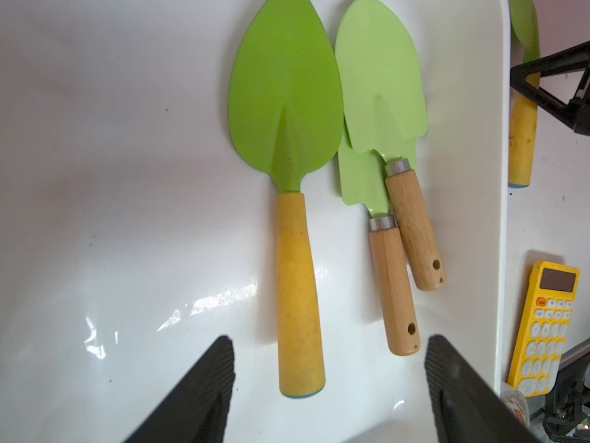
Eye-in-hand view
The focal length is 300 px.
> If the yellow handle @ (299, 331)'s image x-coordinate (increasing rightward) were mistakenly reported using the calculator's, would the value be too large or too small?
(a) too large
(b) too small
(a) too large
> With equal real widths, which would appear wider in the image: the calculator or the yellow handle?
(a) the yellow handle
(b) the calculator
(a) the yellow handle
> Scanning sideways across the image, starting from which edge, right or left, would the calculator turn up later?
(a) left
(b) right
(a) left
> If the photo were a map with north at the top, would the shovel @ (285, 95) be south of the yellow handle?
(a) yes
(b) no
(b) no
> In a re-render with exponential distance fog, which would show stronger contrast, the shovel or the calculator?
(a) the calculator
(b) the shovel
(b) the shovel
